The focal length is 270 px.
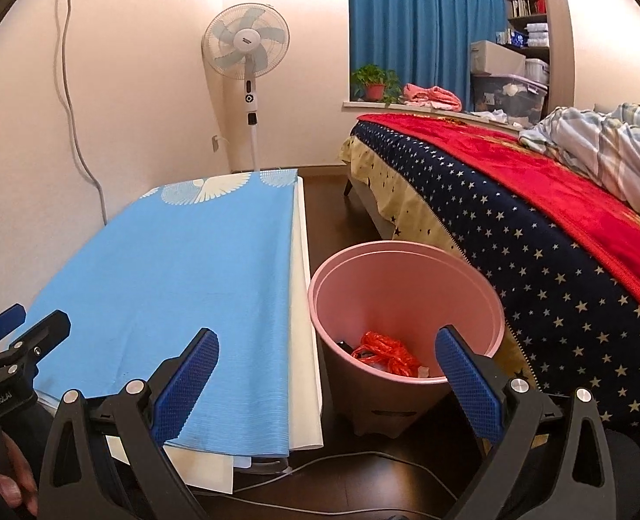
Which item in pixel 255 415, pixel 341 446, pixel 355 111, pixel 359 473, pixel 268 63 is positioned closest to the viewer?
pixel 255 415

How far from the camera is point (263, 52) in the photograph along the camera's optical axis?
3.399 ft

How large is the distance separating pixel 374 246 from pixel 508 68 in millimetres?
2541

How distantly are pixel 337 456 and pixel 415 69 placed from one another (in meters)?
2.609

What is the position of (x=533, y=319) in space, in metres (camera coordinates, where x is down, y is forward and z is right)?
(0.067, 0.224, 0.238)

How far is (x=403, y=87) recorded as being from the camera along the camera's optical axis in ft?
6.048

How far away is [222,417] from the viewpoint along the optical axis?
184 millimetres

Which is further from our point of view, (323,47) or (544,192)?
(323,47)

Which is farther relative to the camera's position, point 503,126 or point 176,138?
point 503,126

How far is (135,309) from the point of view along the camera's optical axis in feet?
0.938

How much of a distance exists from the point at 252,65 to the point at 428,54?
166.3cm

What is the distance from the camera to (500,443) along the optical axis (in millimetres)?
42

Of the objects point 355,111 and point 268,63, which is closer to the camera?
point 268,63

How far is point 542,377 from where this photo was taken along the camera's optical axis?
7.67 inches

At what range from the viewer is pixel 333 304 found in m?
0.386

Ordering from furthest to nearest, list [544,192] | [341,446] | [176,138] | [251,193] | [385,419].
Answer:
[176,138] → [251,193] → [341,446] → [385,419] → [544,192]

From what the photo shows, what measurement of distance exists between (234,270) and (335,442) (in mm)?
353

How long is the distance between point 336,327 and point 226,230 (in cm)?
25.0

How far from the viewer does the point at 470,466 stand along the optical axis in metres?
0.331

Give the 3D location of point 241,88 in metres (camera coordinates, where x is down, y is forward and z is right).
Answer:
(-1.048, 1.356, -0.488)

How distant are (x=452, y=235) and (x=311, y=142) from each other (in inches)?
56.11

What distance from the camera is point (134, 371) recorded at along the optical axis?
209 millimetres

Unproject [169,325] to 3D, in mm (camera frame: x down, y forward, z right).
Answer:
(75, 268, -172)
